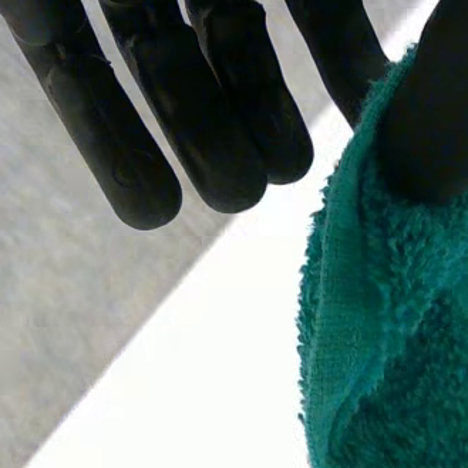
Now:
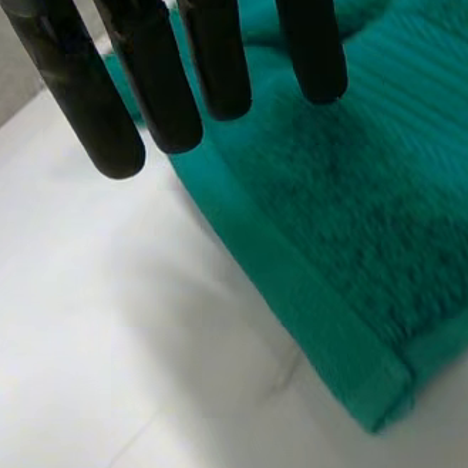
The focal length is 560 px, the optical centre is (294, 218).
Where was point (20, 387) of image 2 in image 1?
out of view
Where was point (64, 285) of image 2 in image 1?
out of view
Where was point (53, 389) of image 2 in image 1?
out of view
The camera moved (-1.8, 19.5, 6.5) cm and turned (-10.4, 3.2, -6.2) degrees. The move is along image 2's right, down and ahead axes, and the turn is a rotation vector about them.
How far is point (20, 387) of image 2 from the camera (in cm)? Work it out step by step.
In image 1: out of view, so can't triangulate
Depth ~ 21.8 cm
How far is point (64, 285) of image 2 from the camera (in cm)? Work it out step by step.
In image 1: out of view, so can't triangulate
Depth ~ 25.6 cm
